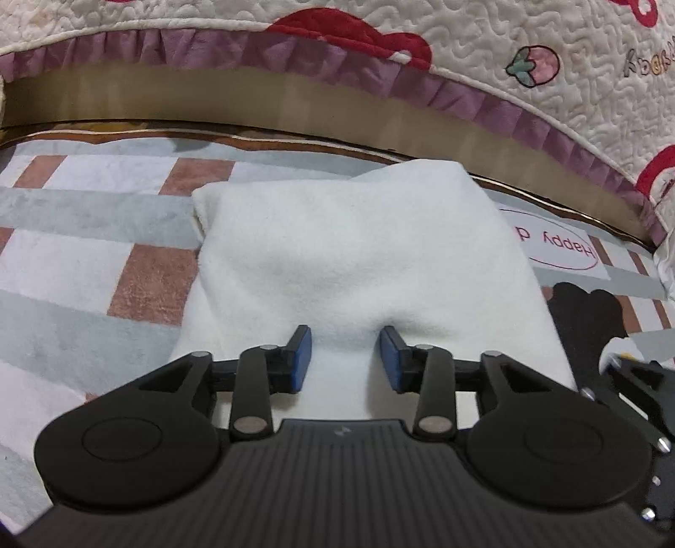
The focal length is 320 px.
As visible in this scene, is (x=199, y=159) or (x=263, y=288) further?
(x=199, y=159)

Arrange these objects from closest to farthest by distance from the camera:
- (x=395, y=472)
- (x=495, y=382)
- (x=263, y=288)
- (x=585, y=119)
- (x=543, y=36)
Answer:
(x=395, y=472), (x=495, y=382), (x=263, y=288), (x=543, y=36), (x=585, y=119)

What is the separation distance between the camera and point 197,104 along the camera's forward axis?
33.3cm

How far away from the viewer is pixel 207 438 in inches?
2.10

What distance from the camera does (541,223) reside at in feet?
1.330

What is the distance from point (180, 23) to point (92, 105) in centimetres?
19.4

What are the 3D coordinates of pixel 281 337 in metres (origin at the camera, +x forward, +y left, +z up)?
(0.140, 0.027, -0.037)

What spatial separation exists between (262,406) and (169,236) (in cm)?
22.4

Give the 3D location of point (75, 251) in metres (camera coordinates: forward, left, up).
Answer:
(0.207, 0.234, 0.006)

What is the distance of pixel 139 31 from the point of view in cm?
23.6

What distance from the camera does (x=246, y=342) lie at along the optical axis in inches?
5.42

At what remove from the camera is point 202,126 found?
351 mm

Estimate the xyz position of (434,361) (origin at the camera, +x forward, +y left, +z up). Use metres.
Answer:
(0.093, -0.029, -0.033)

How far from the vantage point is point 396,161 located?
39.1cm

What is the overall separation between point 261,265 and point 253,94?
276mm

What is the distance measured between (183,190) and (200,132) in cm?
11.0

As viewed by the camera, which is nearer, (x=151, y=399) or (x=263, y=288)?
(x=151, y=399)

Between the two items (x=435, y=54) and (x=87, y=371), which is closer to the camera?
(x=87, y=371)

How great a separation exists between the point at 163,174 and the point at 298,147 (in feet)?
0.530

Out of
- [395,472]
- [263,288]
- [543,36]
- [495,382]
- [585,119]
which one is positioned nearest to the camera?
[395,472]

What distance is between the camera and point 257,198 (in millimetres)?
167

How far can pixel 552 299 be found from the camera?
0.311 metres

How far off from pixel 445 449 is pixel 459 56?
0.379 metres
